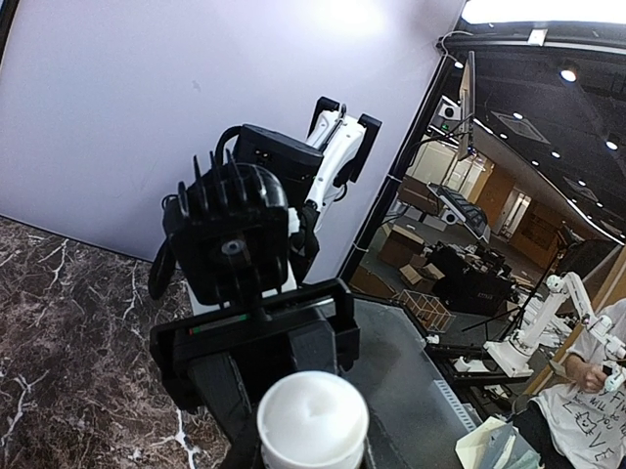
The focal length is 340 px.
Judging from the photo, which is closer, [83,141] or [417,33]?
[83,141]

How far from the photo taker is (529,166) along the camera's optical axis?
4.451m

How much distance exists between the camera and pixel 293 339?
13.9 cm

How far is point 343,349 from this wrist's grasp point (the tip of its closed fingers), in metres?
0.091

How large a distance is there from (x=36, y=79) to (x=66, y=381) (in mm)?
624

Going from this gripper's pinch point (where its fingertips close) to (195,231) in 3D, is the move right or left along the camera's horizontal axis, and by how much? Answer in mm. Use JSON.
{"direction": "left", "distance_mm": 32}

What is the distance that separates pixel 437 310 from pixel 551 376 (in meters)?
1.495

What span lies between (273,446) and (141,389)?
458mm

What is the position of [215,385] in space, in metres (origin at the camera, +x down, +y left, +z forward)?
(0.060, 0.036, 0.123)

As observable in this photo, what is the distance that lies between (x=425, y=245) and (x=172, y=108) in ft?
11.397

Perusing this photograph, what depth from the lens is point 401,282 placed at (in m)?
3.355

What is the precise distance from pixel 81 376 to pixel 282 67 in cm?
67.0

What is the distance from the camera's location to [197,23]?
1.850ft

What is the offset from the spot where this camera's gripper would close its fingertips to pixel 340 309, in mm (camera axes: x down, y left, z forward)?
(-17, -16, 76)

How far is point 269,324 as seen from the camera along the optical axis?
0.146 metres

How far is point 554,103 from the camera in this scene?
2918 mm

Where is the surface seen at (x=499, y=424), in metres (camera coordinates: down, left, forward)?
(0.393, -0.405, 0.542)

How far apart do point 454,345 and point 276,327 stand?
2.887ft

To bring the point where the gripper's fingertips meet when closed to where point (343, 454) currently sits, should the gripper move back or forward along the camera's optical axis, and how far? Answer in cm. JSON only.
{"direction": "back", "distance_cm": 4.1}

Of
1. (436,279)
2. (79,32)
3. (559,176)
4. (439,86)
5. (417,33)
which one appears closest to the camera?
(79,32)

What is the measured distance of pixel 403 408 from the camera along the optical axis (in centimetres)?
58.4

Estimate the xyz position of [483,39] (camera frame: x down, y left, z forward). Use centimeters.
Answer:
(-40.2, -36.6, 53.9)

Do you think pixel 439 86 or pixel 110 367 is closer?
pixel 110 367

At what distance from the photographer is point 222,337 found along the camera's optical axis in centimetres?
14.1

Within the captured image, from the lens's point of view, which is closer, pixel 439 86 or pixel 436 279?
pixel 439 86

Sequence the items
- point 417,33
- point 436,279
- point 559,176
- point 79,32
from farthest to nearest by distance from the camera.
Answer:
point 559,176 → point 436,279 → point 417,33 → point 79,32

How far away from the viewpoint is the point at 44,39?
1.580 ft
